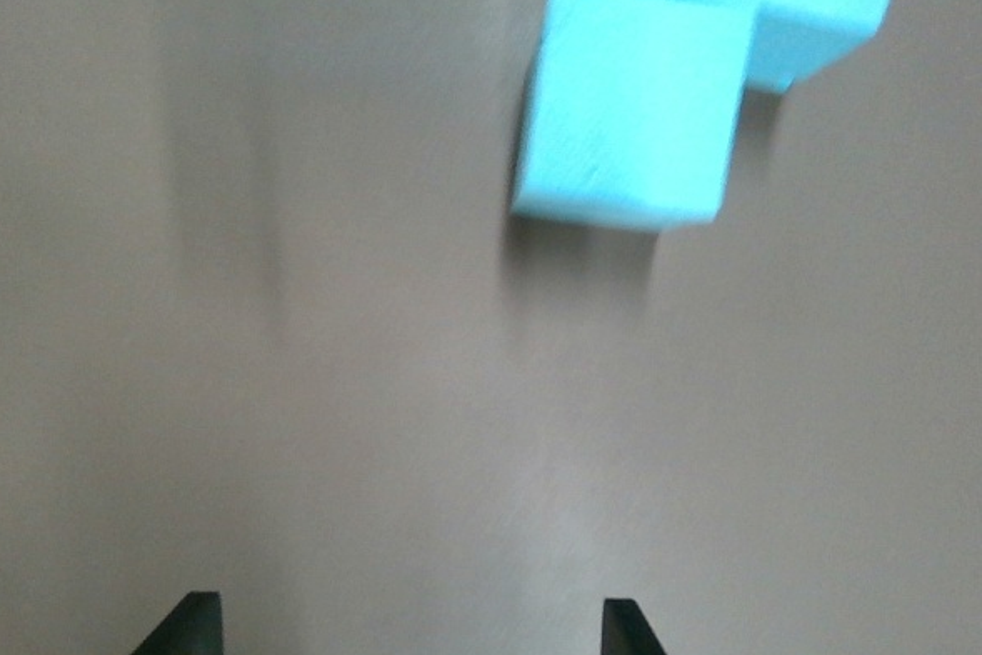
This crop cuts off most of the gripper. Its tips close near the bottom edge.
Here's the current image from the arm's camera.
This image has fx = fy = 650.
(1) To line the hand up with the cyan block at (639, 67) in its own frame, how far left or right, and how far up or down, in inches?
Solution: 2.5 to the right, 6.0 up
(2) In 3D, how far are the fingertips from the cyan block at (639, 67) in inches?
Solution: 6.6
